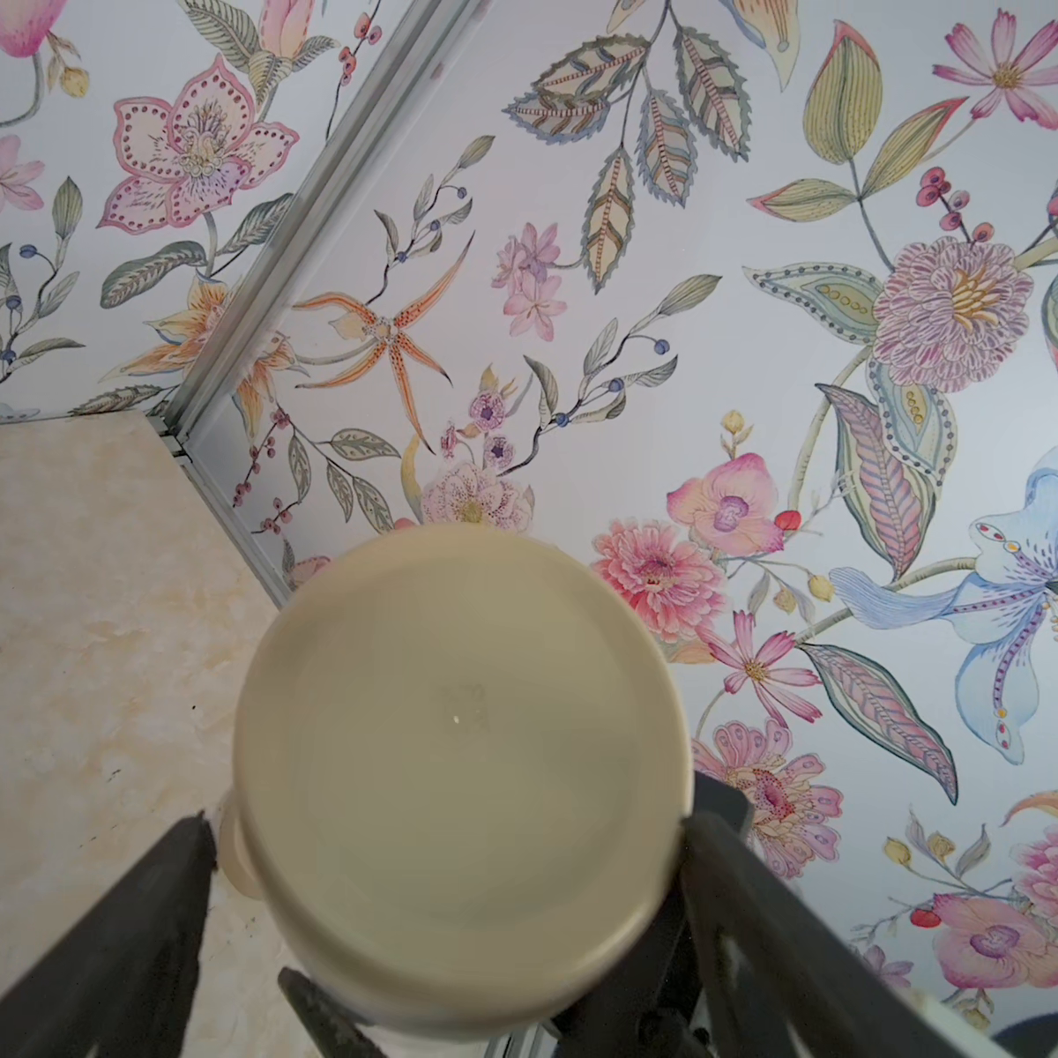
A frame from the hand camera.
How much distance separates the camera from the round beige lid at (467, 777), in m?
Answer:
0.094 meters.
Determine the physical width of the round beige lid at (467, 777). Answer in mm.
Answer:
71 millimeters.
